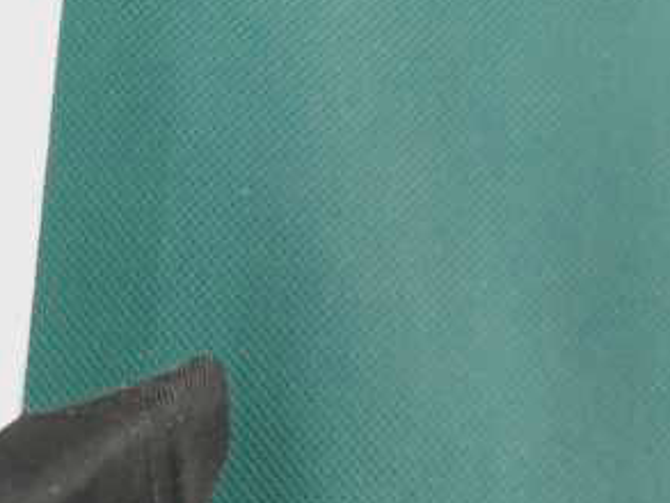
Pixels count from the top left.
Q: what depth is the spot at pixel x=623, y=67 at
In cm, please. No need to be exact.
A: 25
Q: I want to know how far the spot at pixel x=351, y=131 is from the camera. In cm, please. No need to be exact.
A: 25
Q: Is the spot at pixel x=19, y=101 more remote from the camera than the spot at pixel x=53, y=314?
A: No
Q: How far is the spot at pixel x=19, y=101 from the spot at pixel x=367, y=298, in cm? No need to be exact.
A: 7
